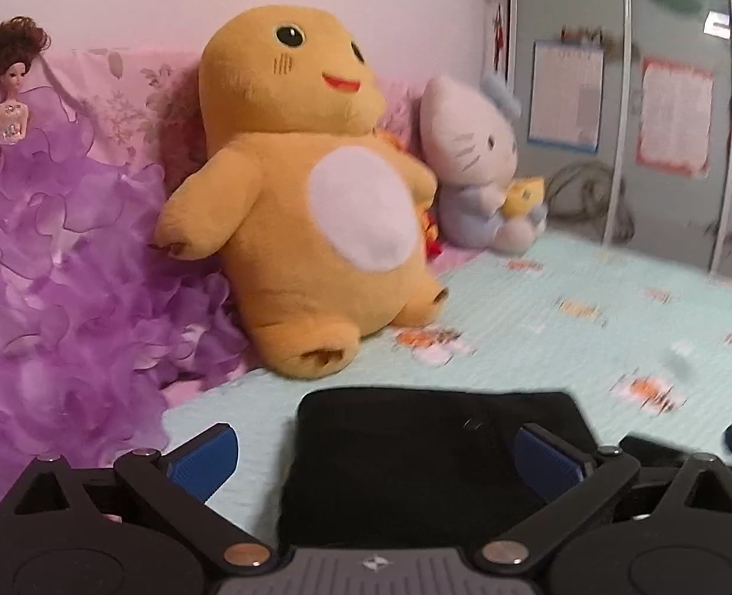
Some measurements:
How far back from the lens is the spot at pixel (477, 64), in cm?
roughly 189.5 cm
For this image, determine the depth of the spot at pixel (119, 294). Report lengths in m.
roughly 0.476 m
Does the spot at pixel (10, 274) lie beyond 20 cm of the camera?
yes
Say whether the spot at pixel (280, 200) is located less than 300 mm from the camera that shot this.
no
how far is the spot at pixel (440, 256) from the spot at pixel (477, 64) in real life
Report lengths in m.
roughly 1.290 m
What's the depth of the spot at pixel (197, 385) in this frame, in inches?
roughly 21.6 in
